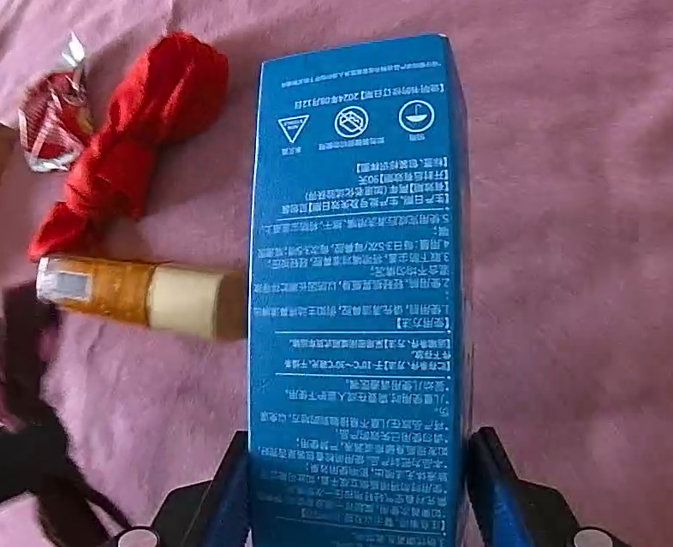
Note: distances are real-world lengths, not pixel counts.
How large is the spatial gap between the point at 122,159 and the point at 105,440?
0.138 m

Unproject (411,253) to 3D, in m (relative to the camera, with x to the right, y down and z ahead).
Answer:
(0.014, -0.004, 0.100)

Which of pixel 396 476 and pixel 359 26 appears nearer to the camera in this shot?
pixel 396 476

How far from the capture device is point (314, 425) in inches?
4.01

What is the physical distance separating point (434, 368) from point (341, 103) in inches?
2.31

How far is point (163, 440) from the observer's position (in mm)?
224

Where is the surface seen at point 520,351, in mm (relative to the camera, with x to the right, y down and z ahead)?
(66, 27, 179)

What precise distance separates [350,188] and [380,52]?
32 mm

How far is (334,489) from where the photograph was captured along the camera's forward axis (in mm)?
98

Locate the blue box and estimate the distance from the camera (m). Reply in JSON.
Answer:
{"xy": [359, 334], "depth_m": 0.101}

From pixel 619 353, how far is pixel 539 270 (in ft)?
0.139

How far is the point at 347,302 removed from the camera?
4.05 inches

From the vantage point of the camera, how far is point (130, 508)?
0.736ft

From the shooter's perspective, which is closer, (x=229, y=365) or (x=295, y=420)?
(x=295, y=420)

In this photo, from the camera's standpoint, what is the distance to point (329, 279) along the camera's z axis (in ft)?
0.344

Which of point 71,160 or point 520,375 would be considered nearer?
point 520,375

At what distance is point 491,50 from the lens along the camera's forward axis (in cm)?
20.4

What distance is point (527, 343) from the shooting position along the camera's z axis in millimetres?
179
